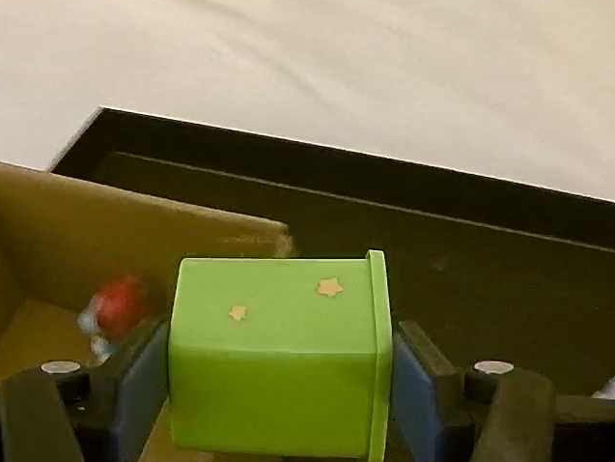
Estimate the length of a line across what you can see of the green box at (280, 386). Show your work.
Physical size ≈ 3.8 cm
Endpoints: (280, 259), (280, 456)
Size in pixels = 456 − 259 = 197 px
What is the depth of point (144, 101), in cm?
48.4
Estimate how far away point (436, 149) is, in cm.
42.9
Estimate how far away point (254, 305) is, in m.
0.133
